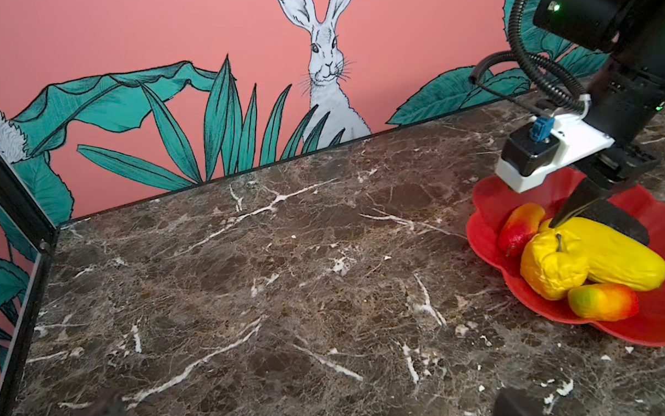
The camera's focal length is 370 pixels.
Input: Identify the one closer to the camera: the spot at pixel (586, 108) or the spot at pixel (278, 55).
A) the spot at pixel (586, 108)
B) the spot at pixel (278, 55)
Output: A
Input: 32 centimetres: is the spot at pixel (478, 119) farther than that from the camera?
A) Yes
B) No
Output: A
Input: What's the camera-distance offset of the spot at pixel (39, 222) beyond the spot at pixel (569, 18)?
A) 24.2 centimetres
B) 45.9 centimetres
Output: A
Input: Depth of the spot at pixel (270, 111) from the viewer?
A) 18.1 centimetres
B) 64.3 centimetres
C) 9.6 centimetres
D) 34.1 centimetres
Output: B
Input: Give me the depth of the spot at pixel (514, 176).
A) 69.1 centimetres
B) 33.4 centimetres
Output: B
